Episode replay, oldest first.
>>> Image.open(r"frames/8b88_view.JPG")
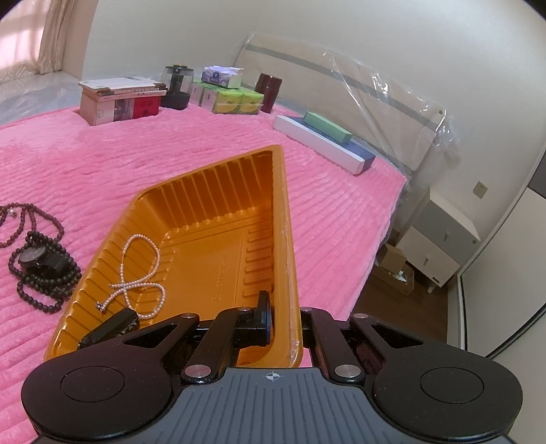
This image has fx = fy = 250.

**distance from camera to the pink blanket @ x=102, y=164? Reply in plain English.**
Depth: 392 mm.

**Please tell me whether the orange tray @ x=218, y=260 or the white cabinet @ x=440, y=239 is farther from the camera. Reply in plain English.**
The white cabinet, it's more distant.

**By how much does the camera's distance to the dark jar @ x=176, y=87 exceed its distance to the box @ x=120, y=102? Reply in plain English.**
Looks like 195 mm.

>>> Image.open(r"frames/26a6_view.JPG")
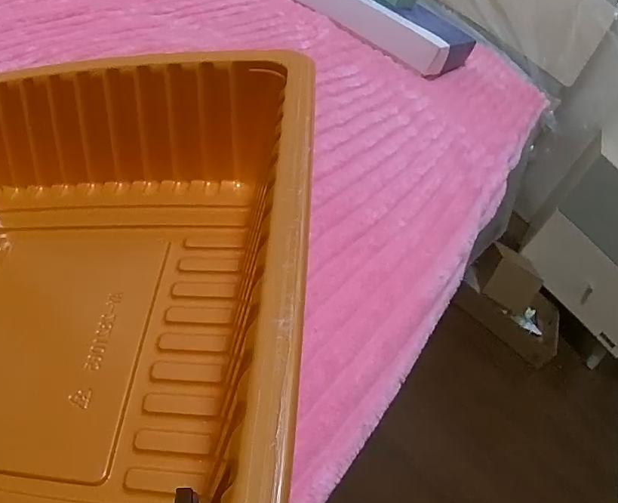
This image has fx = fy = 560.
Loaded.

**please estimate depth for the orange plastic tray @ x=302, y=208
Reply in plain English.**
It's about 171 mm away.

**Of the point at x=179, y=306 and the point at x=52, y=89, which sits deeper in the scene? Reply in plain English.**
The point at x=52, y=89 is further away.

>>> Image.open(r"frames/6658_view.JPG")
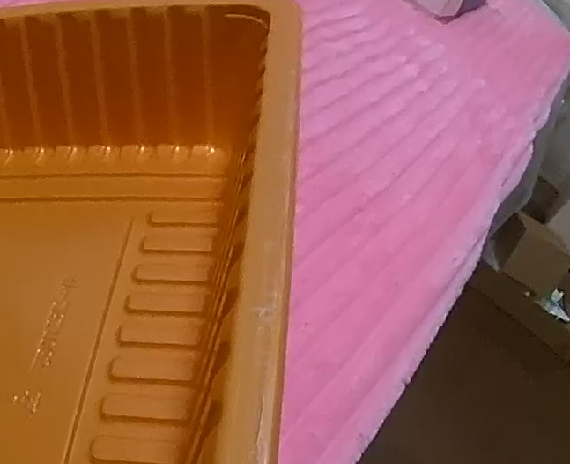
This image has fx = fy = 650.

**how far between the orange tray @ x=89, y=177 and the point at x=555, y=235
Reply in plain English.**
Looks like 1274 mm.

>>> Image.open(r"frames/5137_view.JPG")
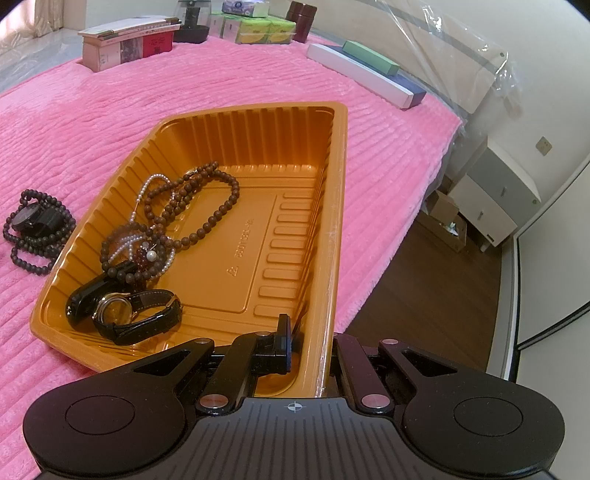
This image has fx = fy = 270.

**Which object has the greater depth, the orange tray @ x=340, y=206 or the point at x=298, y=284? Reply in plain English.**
The point at x=298, y=284 is further away.

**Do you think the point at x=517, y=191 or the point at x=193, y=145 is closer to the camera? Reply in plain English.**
Looks like the point at x=193, y=145.

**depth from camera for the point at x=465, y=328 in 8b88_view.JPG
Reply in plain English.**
Roughly 1012 mm.

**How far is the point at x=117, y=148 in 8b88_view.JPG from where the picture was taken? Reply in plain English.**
Somewhere near 448 mm.

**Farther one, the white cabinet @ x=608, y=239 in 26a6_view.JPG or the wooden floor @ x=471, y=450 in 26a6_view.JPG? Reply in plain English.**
The farther one is the white cabinet.

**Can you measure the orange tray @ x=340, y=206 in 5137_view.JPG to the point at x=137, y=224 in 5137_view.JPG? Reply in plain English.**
About 185 mm apart.

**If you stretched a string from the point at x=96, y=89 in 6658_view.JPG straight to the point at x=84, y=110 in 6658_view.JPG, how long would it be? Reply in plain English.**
Around 12 mm, point to point.

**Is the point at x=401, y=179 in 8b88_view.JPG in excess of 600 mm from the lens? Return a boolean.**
true

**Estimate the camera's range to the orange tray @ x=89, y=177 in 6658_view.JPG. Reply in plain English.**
276 mm.

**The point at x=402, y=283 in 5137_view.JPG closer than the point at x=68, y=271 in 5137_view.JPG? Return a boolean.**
false

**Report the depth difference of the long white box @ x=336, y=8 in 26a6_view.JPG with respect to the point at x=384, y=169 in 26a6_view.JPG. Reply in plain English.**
I'd say 303 mm.

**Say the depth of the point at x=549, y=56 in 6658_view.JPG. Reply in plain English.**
907 mm or so.

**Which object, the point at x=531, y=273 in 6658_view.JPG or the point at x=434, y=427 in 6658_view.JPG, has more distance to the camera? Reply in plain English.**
It's the point at x=531, y=273 in 6658_view.JPG.

